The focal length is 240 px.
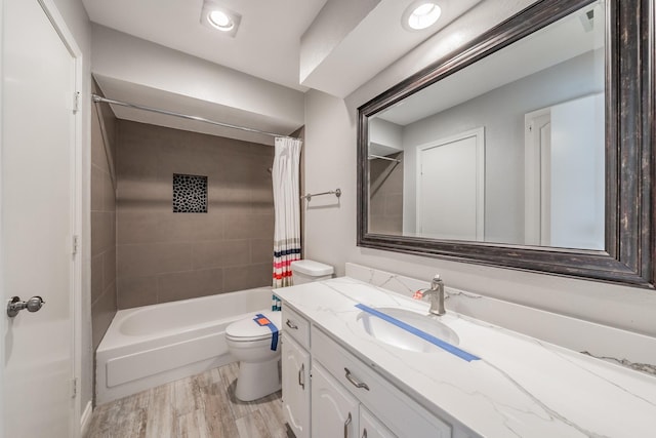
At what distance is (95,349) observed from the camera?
1.60 m

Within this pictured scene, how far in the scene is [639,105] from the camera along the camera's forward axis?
0.66 metres

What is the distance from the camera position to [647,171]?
2.14 ft

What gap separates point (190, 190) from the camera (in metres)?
2.53

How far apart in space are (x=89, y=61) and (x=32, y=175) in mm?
1072

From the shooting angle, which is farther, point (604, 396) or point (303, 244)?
point (303, 244)

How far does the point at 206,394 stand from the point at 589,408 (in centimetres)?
203

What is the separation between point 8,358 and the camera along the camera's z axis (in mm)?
759

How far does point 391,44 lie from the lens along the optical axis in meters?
1.23

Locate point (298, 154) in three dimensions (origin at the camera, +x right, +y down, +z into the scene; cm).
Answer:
(-28, -62, 232)

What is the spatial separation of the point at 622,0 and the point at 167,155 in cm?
297

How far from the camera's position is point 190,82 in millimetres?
1811

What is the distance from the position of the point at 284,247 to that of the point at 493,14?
1917 mm

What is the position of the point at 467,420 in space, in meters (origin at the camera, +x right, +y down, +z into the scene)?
(0.29, 0.42, 0.51)

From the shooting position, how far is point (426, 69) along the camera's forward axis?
1.22 m

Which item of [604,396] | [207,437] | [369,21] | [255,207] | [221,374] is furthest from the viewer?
[255,207]

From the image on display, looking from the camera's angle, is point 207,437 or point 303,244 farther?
point 303,244

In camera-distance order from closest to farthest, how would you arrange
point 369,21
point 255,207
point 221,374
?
point 369,21 < point 221,374 < point 255,207

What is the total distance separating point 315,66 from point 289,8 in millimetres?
354

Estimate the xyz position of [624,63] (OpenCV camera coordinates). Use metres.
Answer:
(0.84, -0.44, 0.69)

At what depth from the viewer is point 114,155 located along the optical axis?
2.11 meters

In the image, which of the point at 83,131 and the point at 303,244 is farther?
the point at 303,244

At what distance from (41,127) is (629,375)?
6.95 ft
